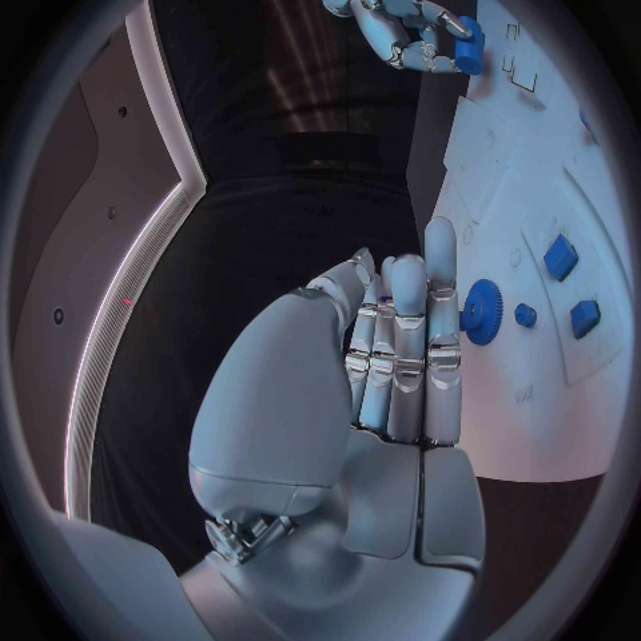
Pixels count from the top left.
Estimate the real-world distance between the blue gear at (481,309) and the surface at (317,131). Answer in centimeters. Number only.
121.8

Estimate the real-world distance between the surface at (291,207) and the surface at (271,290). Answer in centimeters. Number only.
44.3

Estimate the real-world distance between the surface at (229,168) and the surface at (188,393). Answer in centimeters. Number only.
147.2

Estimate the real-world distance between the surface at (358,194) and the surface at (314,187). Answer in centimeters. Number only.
27.0

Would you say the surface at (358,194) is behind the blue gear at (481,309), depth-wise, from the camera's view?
yes

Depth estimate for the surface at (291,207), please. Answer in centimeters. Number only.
93.6

